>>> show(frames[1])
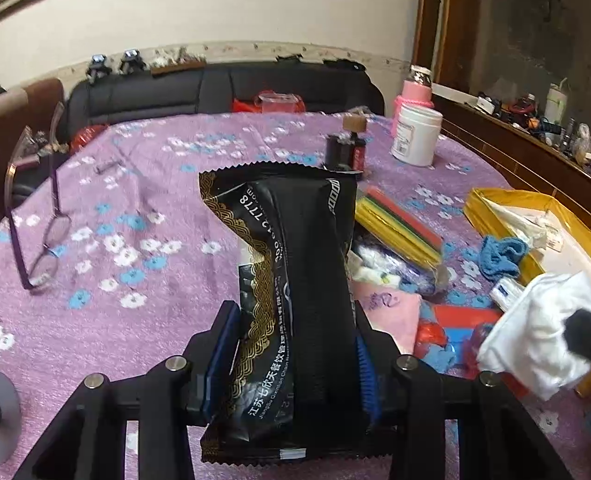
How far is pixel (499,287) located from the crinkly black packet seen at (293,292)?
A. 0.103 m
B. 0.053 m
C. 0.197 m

C. 0.197 m

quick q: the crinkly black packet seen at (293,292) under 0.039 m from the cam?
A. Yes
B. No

B. No

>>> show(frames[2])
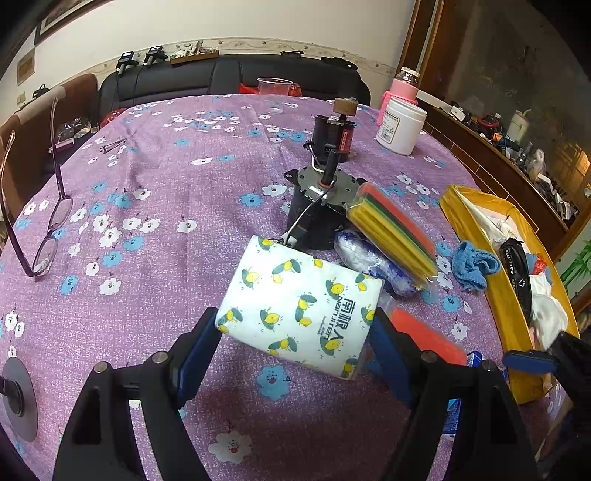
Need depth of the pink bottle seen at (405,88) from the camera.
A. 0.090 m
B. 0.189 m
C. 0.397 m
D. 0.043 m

C. 0.397 m

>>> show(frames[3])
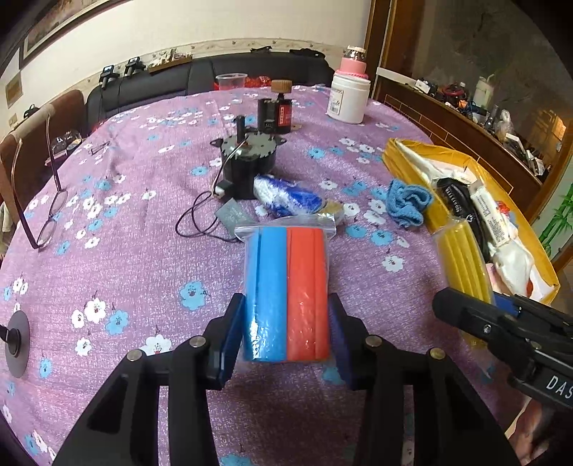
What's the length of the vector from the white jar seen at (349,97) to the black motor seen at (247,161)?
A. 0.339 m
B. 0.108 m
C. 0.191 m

A. 0.339 m

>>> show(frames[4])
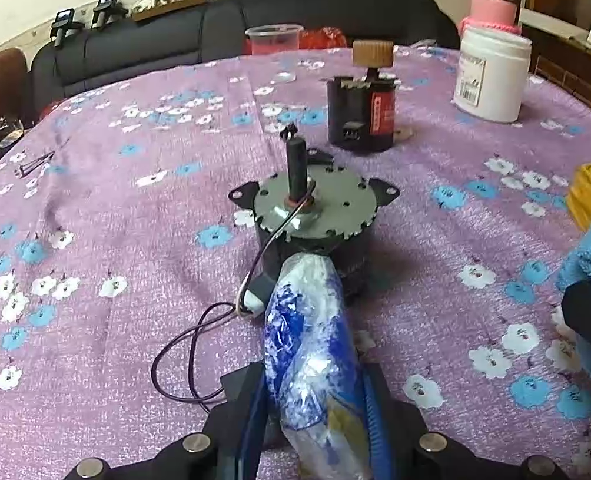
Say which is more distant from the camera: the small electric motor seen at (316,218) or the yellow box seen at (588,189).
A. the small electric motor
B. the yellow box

B. the yellow box

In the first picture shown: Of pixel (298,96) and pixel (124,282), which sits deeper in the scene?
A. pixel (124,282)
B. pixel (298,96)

B. pixel (298,96)

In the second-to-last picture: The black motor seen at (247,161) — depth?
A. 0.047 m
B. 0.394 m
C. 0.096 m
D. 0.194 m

D. 0.194 m

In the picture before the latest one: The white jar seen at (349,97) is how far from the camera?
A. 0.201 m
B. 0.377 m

B. 0.377 m

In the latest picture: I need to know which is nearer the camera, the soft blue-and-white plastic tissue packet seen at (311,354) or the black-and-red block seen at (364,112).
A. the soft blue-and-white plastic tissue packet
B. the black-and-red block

A. the soft blue-and-white plastic tissue packet

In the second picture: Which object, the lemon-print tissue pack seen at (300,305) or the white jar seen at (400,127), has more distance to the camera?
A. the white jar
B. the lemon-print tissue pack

A. the white jar

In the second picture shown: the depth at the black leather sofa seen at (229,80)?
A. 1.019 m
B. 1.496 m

A. 1.019 m

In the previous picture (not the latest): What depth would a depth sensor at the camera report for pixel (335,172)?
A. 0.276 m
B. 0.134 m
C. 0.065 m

A. 0.276 m

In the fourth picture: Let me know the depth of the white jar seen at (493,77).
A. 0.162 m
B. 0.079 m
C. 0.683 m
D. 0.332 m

D. 0.332 m

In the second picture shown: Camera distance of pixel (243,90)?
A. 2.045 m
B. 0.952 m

B. 0.952 m

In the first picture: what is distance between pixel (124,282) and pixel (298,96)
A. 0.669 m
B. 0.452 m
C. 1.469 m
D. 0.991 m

C. 1.469 m

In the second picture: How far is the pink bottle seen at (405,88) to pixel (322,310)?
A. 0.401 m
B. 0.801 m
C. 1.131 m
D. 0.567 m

D. 0.567 m

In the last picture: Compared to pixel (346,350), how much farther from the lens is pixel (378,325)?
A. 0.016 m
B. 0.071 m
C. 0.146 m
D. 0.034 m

B. 0.071 m

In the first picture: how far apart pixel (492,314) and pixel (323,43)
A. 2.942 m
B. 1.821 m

B. 1.821 m

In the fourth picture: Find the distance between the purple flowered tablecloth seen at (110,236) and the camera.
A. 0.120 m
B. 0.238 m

B. 0.238 m

